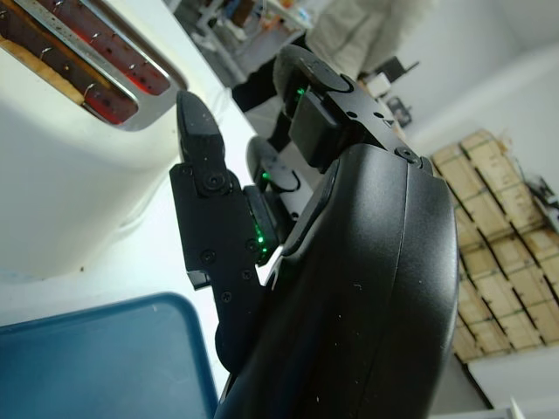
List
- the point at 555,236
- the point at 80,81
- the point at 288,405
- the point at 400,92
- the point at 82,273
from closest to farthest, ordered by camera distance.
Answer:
the point at 288,405 < the point at 80,81 < the point at 82,273 < the point at 555,236 < the point at 400,92

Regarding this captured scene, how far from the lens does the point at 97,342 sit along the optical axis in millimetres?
208

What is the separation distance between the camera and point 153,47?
0.565 feet

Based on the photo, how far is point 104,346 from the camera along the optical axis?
21.0 cm

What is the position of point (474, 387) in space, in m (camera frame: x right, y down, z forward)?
(2.474, 2.210, 3.133)

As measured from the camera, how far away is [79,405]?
18.3 centimetres

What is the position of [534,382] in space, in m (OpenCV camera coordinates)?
(2.894, 1.951, 2.754)

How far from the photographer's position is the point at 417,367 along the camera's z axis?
52 mm

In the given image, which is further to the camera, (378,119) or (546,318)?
(546,318)

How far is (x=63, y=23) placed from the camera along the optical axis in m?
0.146

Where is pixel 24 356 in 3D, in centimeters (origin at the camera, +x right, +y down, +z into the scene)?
(-16.8, 10.2, 17.2)

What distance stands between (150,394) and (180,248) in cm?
14.2

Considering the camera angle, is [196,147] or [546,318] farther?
[546,318]

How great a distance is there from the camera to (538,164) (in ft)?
9.164

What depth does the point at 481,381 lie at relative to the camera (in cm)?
309.8

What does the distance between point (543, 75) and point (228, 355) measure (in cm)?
417.6

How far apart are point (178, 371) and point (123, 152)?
21.8 centimetres

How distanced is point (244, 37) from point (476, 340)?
175.60 inches

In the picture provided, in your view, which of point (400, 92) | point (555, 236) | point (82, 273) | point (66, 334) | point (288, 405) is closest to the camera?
point (288, 405)

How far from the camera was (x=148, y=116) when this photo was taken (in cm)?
14.1

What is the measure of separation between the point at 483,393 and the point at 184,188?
179.42 inches

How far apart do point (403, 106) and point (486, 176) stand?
1327 mm

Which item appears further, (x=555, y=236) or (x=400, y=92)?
(x=400, y=92)
